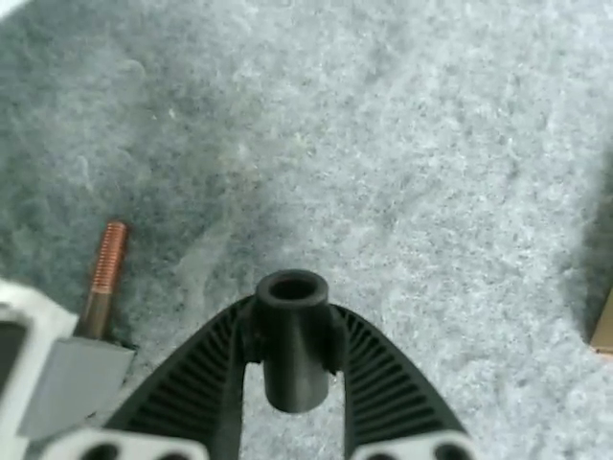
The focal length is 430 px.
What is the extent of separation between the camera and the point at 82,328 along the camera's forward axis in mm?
164

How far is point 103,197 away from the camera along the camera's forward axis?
17.9 cm

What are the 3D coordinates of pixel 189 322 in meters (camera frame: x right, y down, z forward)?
(-0.051, 0.036, 0.172)

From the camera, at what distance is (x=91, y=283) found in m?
0.167

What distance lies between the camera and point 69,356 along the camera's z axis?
121 mm

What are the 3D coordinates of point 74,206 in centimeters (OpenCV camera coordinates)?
(-9.9, -1.0, 17.7)

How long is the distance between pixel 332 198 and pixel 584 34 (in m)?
0.162

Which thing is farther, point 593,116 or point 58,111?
point 593,116

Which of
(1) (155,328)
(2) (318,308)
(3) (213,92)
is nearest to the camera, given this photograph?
(2) (318,308)

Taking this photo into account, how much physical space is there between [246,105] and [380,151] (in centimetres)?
6.4

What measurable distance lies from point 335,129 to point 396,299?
80 mm

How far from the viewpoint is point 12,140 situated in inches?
7.08

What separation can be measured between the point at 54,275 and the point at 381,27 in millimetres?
183

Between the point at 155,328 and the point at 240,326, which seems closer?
the point at 240,326

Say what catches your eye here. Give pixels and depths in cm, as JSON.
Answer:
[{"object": "black sleeve", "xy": [292, 336], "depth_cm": 11.1}]

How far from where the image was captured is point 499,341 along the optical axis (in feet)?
0.602

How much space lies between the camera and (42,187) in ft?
0.581

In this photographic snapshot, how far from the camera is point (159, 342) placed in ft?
0.556
